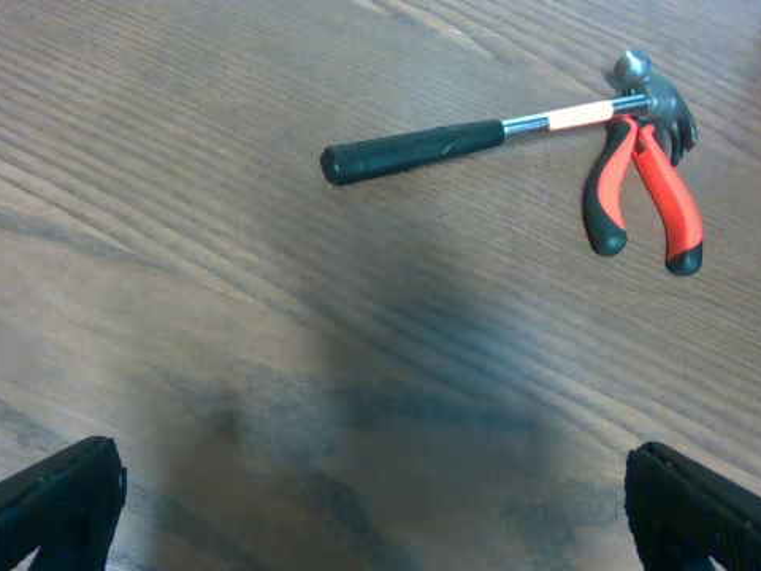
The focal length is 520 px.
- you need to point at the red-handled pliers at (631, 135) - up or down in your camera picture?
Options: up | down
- up
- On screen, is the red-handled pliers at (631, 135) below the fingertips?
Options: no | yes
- no
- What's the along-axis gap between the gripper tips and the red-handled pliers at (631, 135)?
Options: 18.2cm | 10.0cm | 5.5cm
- 18.2cm
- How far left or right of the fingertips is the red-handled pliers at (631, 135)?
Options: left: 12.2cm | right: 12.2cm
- right: 12.2cm
